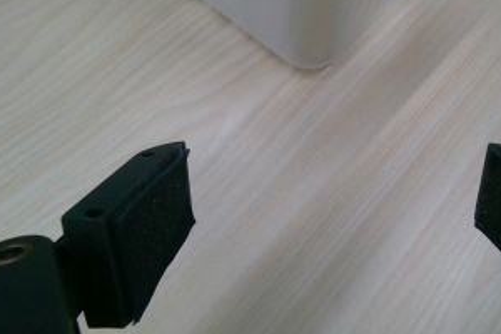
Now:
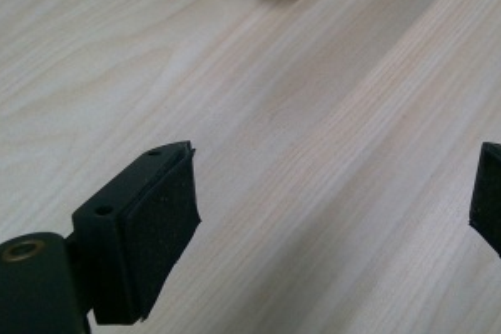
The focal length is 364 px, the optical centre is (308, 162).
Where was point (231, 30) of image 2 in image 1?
[271, 96]
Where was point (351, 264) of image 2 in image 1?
[369, 286]
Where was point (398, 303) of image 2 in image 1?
[407, 318]
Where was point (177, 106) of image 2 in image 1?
[231, 158]
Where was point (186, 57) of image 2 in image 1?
[236, 119]
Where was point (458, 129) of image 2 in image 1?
[457, 174]
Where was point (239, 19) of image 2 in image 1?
[277, 87]
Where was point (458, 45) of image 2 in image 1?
[457, 103]
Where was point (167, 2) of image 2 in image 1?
[222, 75]
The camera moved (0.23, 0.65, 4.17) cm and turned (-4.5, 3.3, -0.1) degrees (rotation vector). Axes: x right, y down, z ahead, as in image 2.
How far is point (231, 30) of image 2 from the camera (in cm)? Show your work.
Same point in image 1: (271, 96)
Lens distortion: small
Without the rotation = (271, 96) rotated by (4.5, -3.3, 0.1) degrees = (249, 65)
Disparity in y = 65 - 30 = 35 px
Pixels from centre = 65 - 162 = -97 px
Depth = (focal length * move down - pixels from centre * move ahead) / disparity = (364 * 0.65 - (-97) * 4.17) / 35 = (236.6 - (-404.49)) / 35 = 641.09 / 35 = 18.3 cm
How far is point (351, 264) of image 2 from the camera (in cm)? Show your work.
Same point in image 1: (369, 286)
Lens distortion: small
Without the rotation = (369, 286) rotated by (4.5, -3.3, 0.1) degrees = (346, 254)
Disparity in y = 254 - 264 = -10 px
Pixels from centre = 254 - 162 = 92 px
Depth = (focal length * move down - pixels from centre * move ahead) / disparity = (364 * 0.65 - 92 * 4.17) / (-10) = (236.6 - 383.64) / (-10) = -147.04 / (-10) = 14.7 cm
